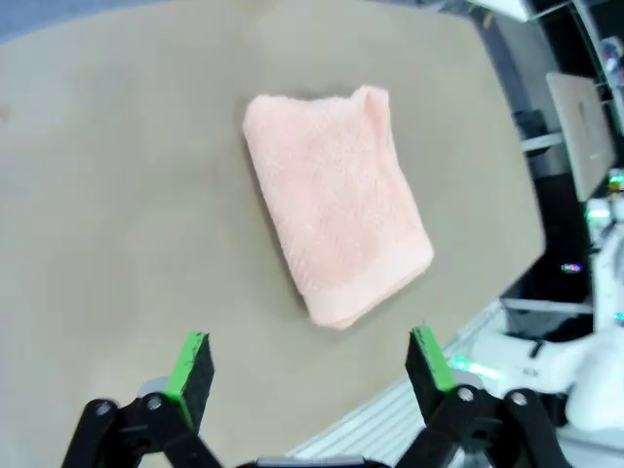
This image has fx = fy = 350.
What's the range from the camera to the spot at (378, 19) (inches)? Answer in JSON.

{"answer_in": 20.9}

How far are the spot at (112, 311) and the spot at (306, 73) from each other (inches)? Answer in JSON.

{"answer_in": 15.0}

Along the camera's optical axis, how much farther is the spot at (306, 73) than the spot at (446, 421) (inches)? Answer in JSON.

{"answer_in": 14.1}

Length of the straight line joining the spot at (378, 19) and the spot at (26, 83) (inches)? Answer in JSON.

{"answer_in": 21.6}

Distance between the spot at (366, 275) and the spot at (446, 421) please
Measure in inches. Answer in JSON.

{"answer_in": 11.8}

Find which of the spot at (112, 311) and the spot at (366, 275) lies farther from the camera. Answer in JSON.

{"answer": "spot at (366, 275)"}

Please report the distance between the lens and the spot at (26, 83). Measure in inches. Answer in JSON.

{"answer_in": 10.8}

